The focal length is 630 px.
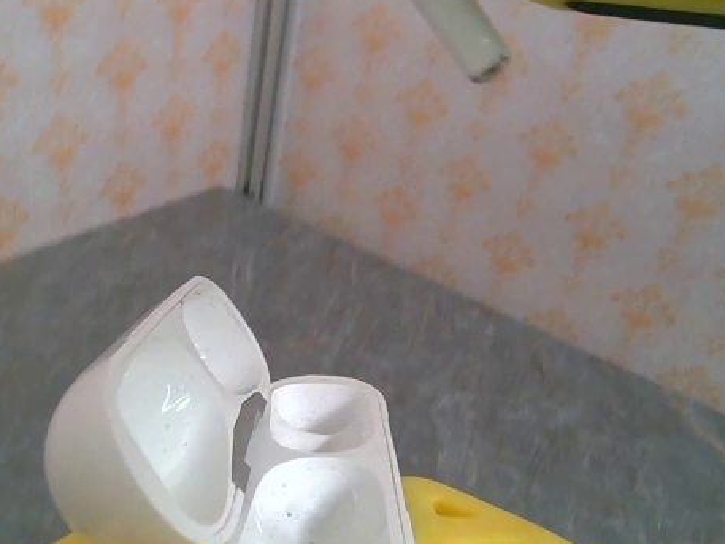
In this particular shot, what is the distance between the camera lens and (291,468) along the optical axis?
0.075 meters

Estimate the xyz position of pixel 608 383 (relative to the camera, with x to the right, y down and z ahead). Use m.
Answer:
(0.220, 0.100, 0.578)

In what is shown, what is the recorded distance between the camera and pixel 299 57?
0.736m

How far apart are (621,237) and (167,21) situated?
49.3 cm

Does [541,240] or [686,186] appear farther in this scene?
[541,240]

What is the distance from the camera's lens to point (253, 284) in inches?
23.43

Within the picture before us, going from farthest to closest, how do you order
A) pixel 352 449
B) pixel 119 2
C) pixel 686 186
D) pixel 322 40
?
1. pixel 322 40
2. pixel 686 186
3. pixel 119 2
4. pixel 352 449

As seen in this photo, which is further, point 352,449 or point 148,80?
point 148,80

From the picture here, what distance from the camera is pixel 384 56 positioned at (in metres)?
0.684

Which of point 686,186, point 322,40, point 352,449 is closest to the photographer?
point 352,449

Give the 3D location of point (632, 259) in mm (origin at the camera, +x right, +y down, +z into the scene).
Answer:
(261, -12, 632)

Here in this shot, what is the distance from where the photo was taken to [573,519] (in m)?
0.427

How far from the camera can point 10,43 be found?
0.476m

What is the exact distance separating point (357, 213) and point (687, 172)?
1.151ft

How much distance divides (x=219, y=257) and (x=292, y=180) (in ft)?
0.692

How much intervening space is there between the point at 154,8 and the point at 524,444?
0.511 meters

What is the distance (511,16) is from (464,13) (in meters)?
0.586

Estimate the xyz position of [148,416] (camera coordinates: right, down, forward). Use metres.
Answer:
(-0.022, 0.015, 0.063)

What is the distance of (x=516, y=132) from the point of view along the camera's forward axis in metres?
0.645

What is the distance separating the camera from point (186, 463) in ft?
0.213

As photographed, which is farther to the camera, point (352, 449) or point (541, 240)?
point (541, 240)

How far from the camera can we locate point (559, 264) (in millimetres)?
669

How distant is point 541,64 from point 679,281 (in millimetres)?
244
